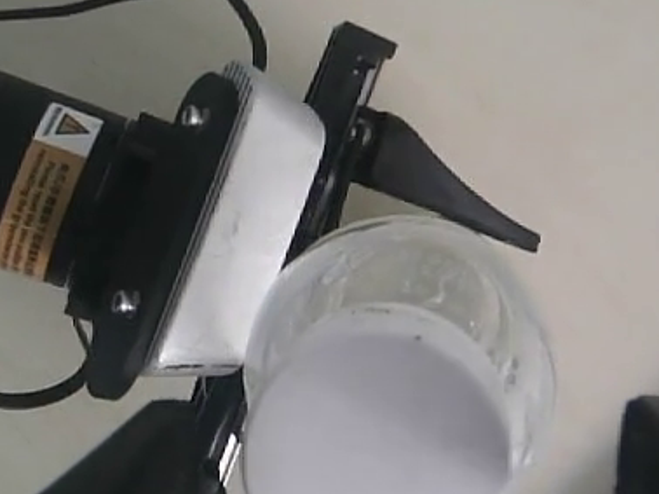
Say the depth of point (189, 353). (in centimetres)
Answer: Approximately 19.6 centimetres
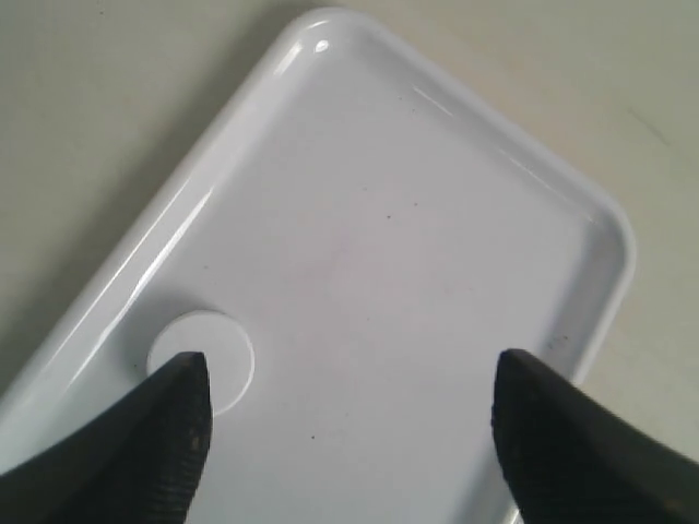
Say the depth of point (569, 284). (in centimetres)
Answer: Approximately 25.8 centimetres
